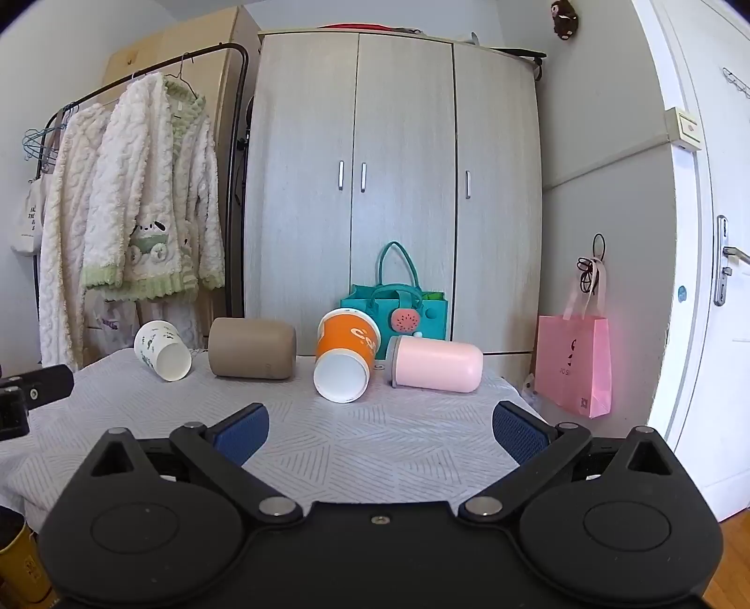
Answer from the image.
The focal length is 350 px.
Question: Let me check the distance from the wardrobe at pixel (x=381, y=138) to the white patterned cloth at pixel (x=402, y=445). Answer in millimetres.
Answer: 1034 millimetres

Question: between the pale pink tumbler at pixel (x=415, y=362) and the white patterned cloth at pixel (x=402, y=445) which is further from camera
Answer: the pale pink tumbler

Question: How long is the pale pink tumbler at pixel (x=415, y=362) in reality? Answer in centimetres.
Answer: 11.5 centimetres

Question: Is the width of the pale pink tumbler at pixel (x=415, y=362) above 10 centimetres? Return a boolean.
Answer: false

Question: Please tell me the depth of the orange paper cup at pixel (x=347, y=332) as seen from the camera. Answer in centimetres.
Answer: 40.9 centimetres

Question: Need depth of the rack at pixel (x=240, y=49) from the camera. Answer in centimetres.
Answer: 70.2 centimetres

